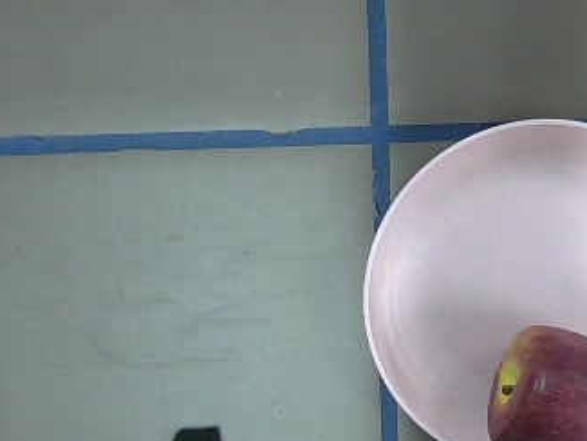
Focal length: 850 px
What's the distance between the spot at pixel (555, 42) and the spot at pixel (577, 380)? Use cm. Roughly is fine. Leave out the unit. 18
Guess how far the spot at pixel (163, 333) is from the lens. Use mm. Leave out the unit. 503
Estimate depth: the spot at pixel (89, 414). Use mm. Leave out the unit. 516
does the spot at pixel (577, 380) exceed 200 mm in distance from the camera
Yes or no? yes
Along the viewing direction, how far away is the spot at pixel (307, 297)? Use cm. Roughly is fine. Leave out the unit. 49
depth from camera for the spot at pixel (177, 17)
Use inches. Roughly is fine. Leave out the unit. 19
